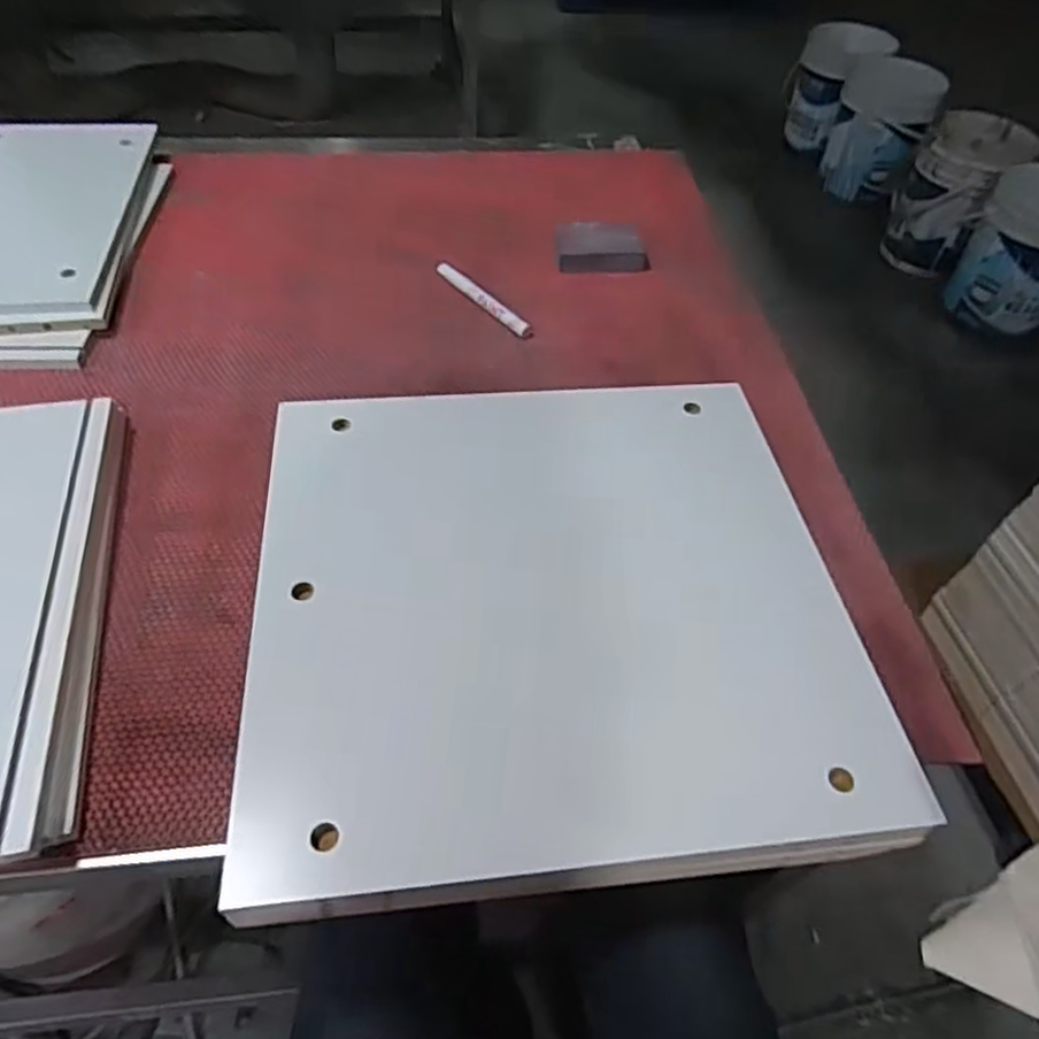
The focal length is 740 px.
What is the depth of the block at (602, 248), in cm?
85.7
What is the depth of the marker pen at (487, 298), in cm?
79.2
